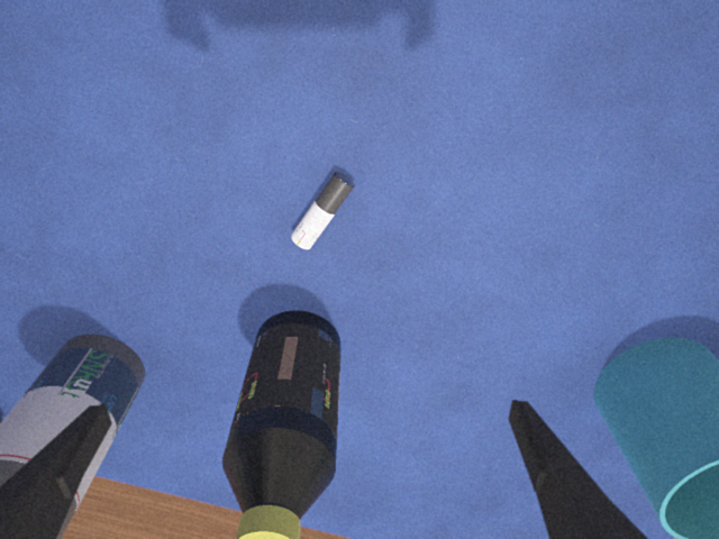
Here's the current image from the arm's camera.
How much distance separates the camera from the battery @ [322, 210]? [centimetres] Format: JSON
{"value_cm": 29.1}
How far does the camera sit from the mug @ [669, 429]? [centimetres] Format: JSON
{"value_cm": 30.7}
Where along the depth axis is the spot at [679, 146], counting from the camera? [centimetres] Format: JSON
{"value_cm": 28.7}
